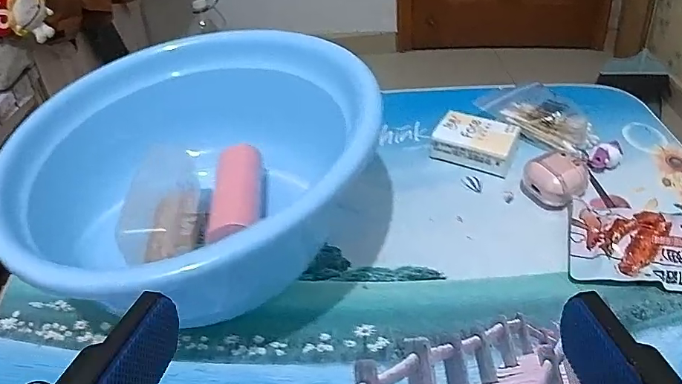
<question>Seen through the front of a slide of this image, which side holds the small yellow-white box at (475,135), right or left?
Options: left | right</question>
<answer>right</answer>
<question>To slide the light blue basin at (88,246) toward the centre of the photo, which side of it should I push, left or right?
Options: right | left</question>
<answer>left</answer>
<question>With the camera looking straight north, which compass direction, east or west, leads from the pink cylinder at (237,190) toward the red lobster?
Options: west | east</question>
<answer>east</answer>
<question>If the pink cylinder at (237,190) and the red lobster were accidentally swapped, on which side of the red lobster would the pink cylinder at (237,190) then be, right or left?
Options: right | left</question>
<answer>right</answer>
